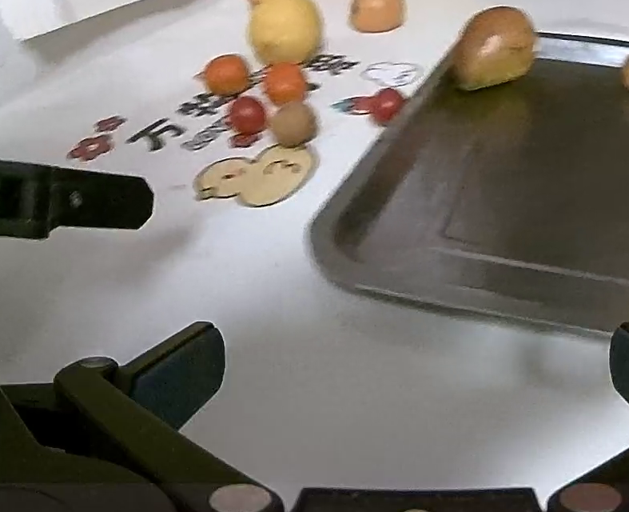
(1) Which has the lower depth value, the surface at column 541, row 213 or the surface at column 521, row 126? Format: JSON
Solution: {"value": "surface at column 541, row 213"}
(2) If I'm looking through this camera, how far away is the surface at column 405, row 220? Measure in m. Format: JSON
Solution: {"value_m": 0.285}
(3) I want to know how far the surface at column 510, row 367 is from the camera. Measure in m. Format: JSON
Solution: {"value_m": 0.217}
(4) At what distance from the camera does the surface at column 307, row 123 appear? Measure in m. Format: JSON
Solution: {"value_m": 0.340}
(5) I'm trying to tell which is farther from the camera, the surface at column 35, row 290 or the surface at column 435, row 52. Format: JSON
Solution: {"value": "surface at column 435, row 52"}
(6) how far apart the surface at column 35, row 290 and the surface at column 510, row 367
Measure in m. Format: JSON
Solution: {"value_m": 0.223}
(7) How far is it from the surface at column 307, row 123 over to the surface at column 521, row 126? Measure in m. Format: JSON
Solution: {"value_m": 0.129}
